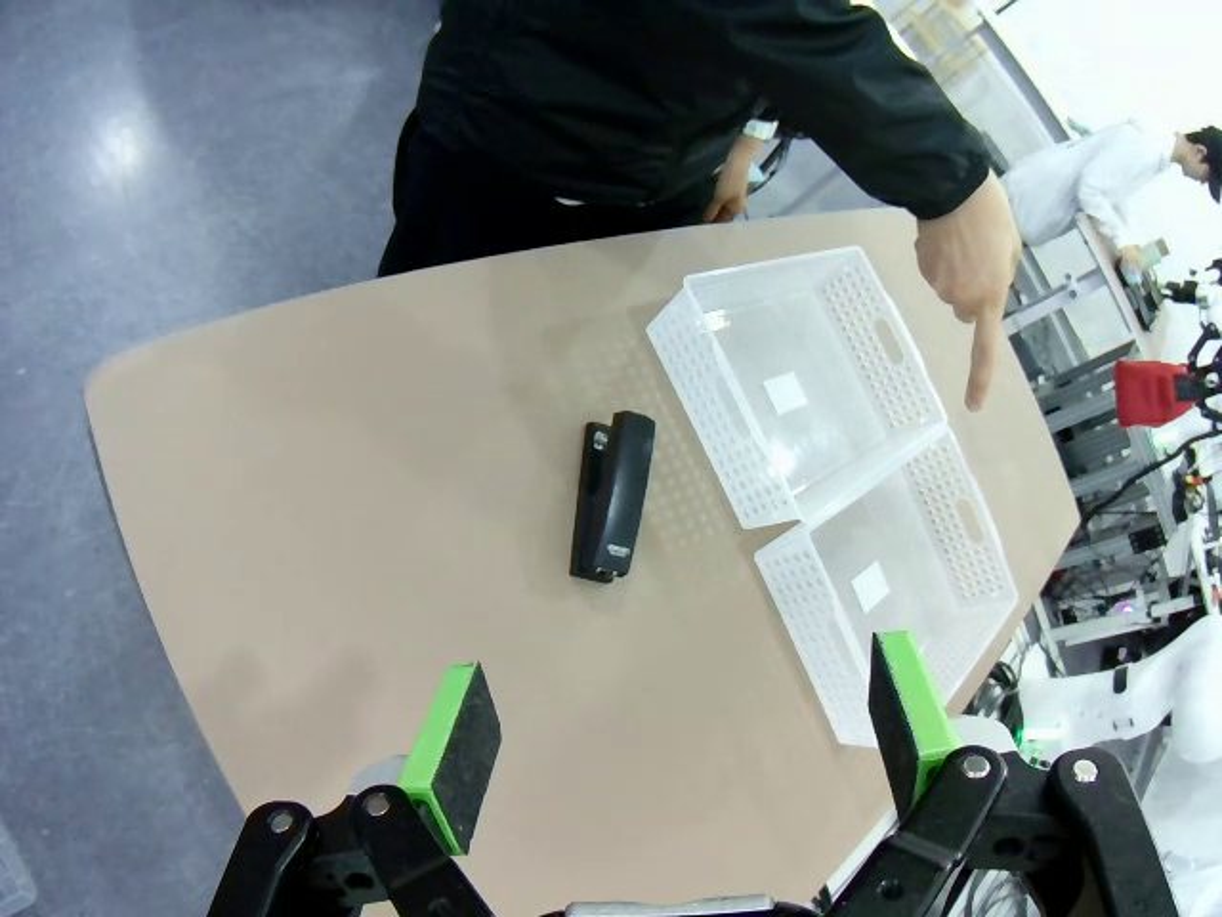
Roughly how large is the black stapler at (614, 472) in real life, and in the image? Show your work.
Real size ≈ 11.6 cm
Endpoints: (603, 580), (621, 411)
Size in the image = √((621 - 603)² + (580 - 411)²) = 170 px
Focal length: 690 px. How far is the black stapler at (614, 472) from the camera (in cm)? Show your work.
Depth = focal length × real size / size in the image = 690 × 11.6 / 170 = 47.1 cm
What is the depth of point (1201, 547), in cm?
187.7
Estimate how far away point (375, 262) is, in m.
1.458
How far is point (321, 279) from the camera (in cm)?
137.9
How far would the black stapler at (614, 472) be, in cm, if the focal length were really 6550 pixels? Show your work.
Depth = focal length × real size / size in the image = 6550 × 11.6 / 170 = 446.9 cm
